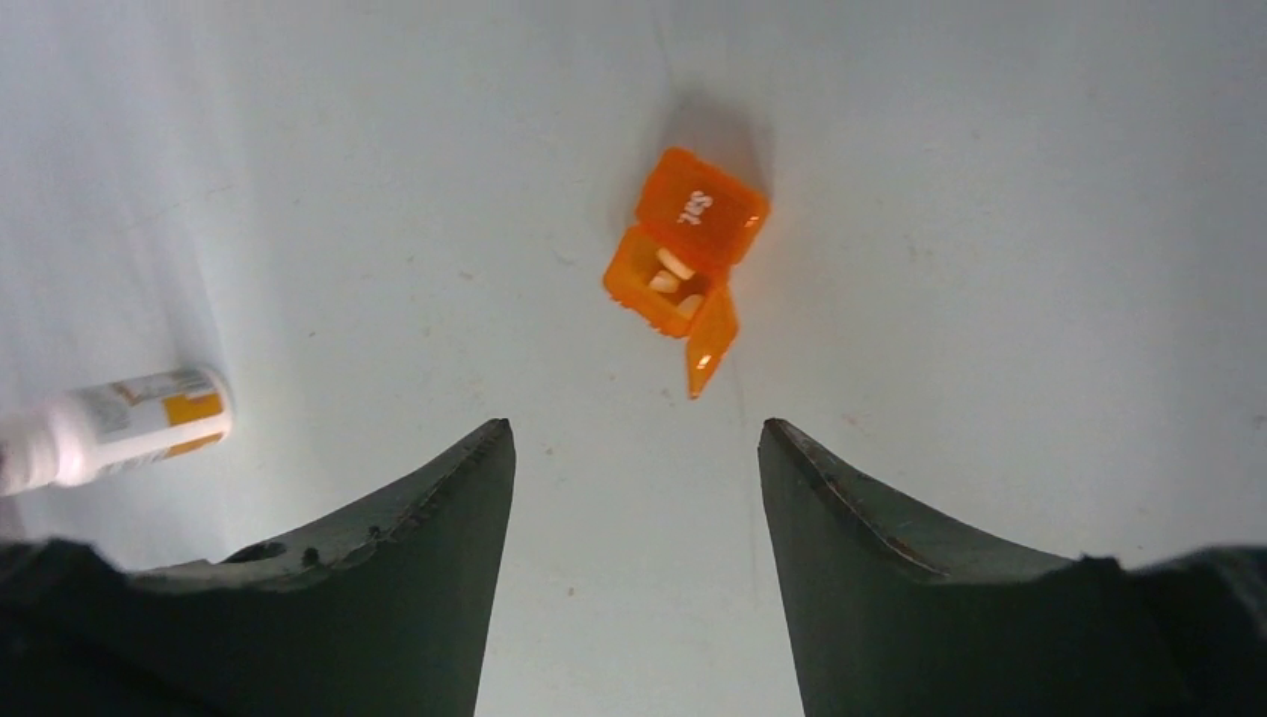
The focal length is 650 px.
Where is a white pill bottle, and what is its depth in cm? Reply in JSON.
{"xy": [124, 424], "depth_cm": 34.0}
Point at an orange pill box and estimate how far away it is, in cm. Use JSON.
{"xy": [701, 212], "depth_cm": 21.4}
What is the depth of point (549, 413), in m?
0.287
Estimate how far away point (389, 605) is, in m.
0.077
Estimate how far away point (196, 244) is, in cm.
37.8
